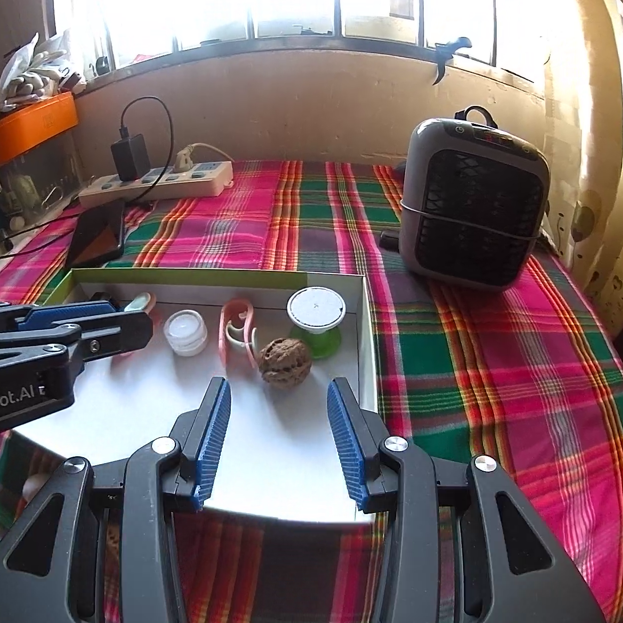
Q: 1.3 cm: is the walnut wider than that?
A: yes
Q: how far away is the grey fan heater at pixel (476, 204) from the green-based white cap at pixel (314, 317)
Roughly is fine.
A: 14 cm
